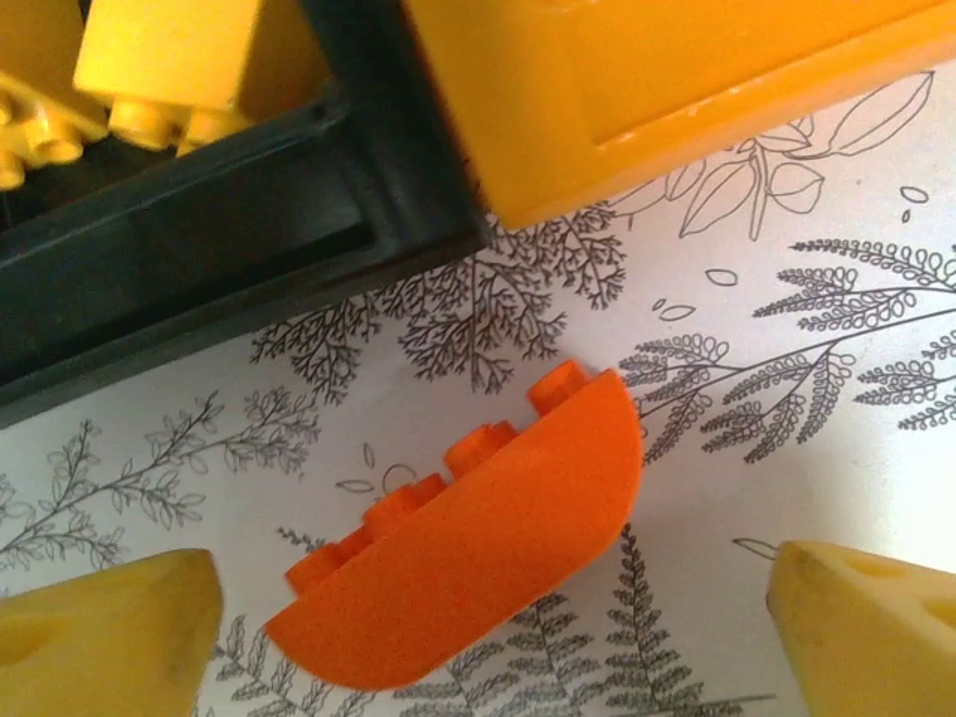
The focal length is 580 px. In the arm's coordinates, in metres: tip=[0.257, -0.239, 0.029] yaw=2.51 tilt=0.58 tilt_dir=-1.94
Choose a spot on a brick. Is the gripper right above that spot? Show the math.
Brick: at (471, 560)
Spot straight below the gripper: (494, 572)
Error right in the picture ≈ -0.001 m
Error up in the picture ≈ 0.006 m
Picture right, in the arm's axes = (cos(yaw), sin(yaw)) = (cos(2.51), sin(2.51)) = (-0.807, 0.590)
Picture up, in the arm's axes = (-sin(yaw), cos(yaw)) = (-0.590, -0.807)
Move = error right · picture right + error up · picture up = -0.001 · (-0.807, 0.590) + 0.006 · (-0.590, -0.807) = (-0.003, -0.005) m
New position = tip + move = (0.257, -0.239) + (-0.003, -0.005) = (0.254, -0.244) m
Distance to move = √((-0.003)² + (-0.005)²) = 0.006 m
Lined up (within 0.02 m)? 0.006 < 0.02, so yes
